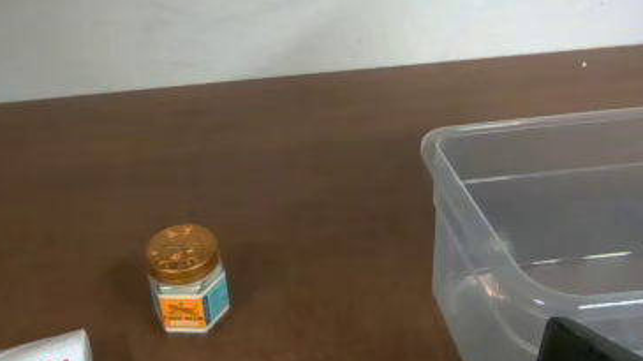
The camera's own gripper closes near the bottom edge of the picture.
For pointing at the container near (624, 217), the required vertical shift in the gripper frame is down.
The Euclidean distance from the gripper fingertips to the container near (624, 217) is 30.8 centimetres.
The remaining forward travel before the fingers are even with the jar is 17.4 centimetres.
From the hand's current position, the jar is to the left.
